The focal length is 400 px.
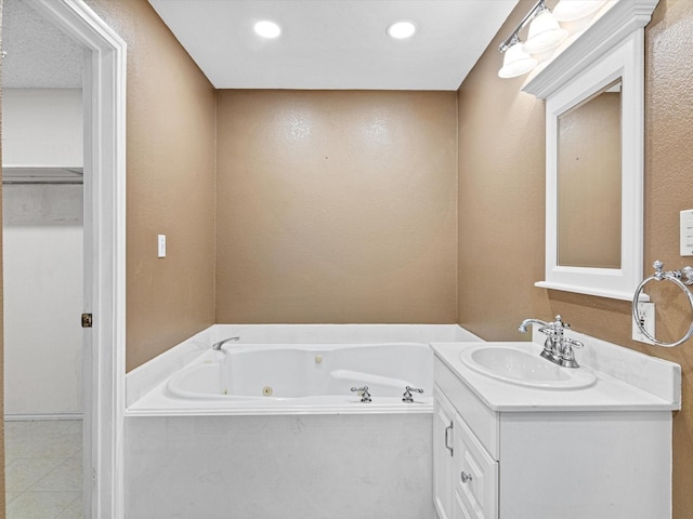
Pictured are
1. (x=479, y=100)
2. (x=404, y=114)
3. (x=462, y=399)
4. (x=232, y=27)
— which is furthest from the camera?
(x=404, y=114)

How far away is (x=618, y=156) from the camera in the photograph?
1.27 m

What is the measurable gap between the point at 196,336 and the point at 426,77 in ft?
7.46

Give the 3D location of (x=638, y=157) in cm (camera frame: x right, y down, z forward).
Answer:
(85, -30, 116)

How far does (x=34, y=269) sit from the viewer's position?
119 inches

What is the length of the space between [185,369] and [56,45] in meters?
1.98

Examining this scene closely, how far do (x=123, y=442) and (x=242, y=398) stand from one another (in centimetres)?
51

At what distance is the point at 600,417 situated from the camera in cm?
102

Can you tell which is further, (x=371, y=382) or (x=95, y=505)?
(x=371, y=382)

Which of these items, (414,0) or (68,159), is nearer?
(414,0)

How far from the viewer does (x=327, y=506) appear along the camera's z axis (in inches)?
67.7

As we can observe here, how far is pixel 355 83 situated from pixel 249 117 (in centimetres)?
80

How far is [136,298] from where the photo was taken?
1824mm

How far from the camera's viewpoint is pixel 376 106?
2.91m

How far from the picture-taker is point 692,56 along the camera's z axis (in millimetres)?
1002

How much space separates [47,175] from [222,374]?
1985mm

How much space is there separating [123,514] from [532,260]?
6.93 ft

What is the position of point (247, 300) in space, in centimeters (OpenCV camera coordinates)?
(-72, 30, 291)

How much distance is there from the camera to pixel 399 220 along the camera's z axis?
292cm

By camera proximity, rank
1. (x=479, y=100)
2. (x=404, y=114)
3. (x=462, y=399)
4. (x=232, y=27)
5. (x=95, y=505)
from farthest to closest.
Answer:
(x=404, y=114) > (x=479, y=100) > (x=232, y=27) > (x=95, y=505) > (x=462, y=399)

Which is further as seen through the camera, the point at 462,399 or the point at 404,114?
the point at 404,114

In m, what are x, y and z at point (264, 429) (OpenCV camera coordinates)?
(-0.35, 0.74, 1.72)

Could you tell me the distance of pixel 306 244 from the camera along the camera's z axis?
9.53 ft
